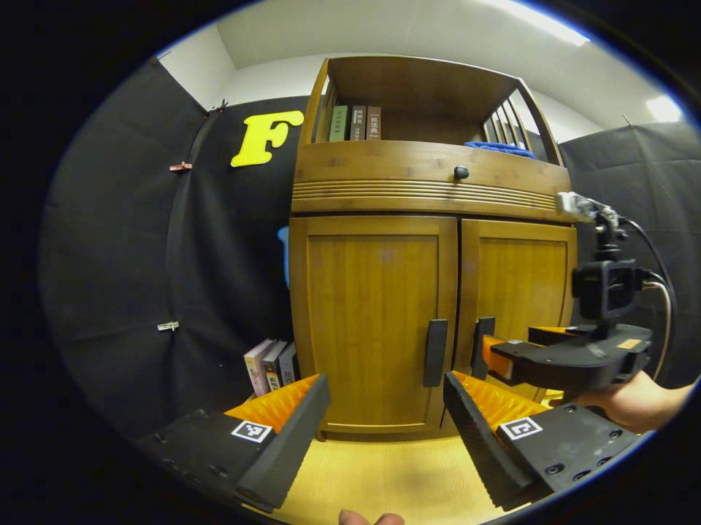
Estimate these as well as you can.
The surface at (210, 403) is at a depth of 77 centimetres.
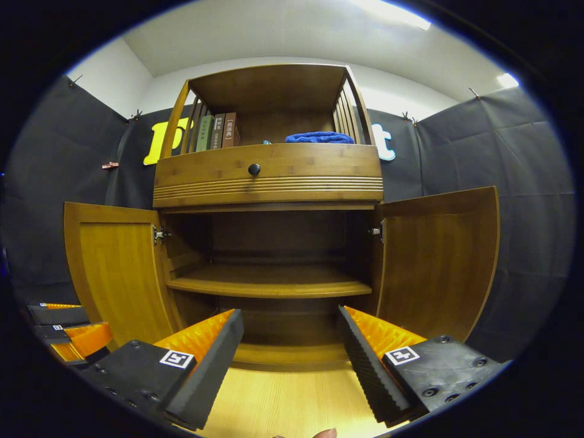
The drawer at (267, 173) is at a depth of 39 centimetres.
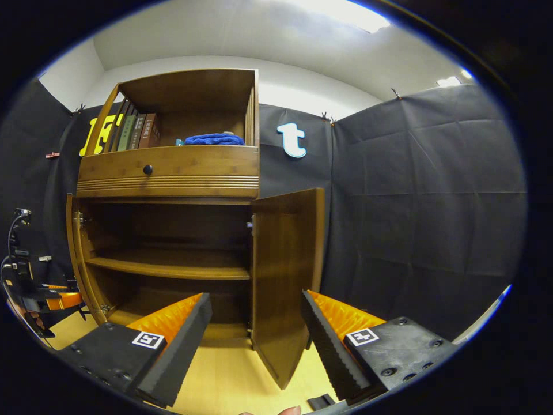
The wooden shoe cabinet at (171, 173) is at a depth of 41 centimetres.
